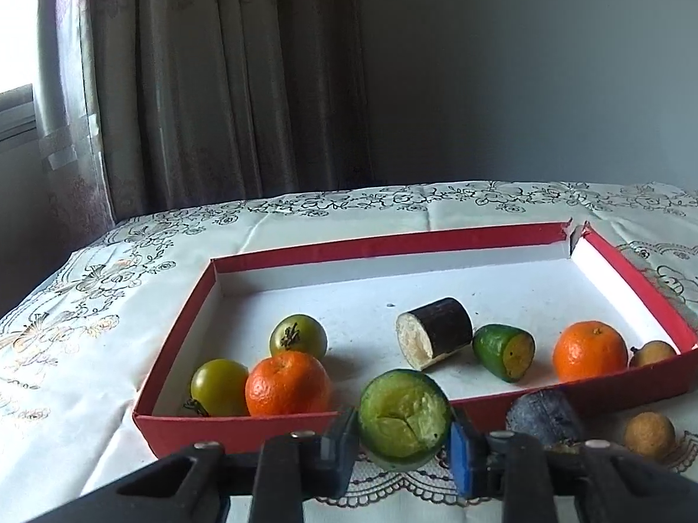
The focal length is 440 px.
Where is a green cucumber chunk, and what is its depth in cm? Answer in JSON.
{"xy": [503, 348], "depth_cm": 23.1}
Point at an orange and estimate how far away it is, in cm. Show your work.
Position in the image: (286, 383)
Edges: (245, 385), (329, 379)
Size in the image = sqrt((329 - 245)^2 + (385 - 379)^2) = 84 px
Actual size ≈ 4.2 cm
Depth = focal length * actual size / size in the image = 440 * 4.2 / 84 = 22.0 cm
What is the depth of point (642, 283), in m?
0.278
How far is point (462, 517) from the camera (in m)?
0.174
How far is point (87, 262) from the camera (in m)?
0.459
